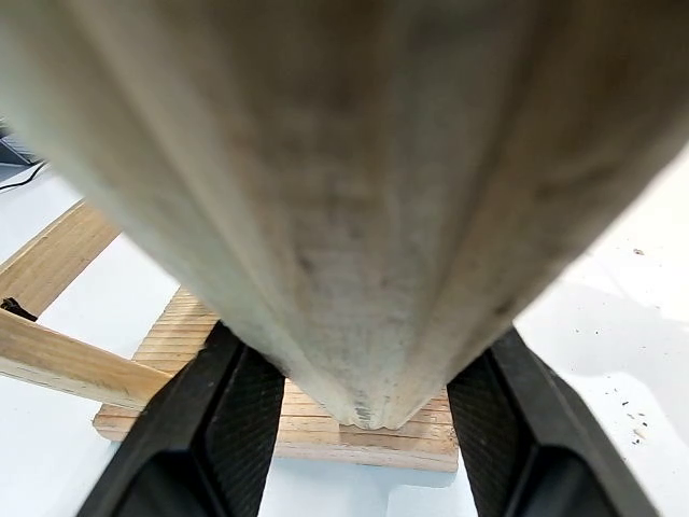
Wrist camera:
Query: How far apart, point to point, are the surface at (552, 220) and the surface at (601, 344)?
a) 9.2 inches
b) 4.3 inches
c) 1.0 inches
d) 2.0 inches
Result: a)
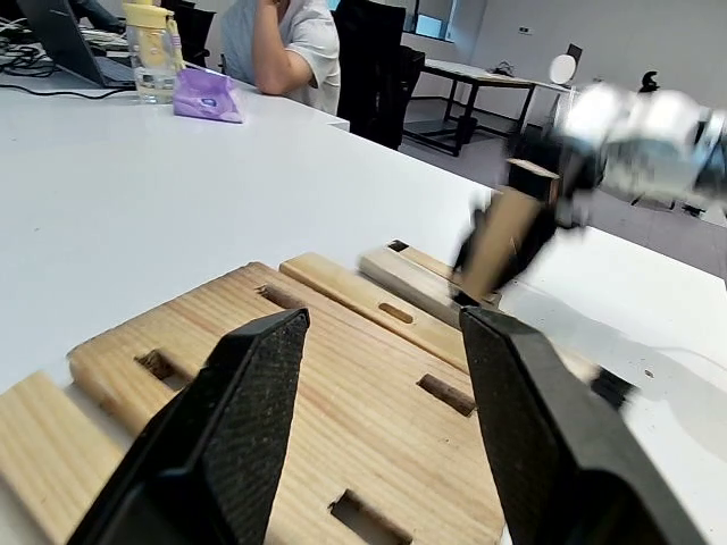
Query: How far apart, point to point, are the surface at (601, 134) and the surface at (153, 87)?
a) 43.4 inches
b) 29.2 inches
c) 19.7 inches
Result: b)
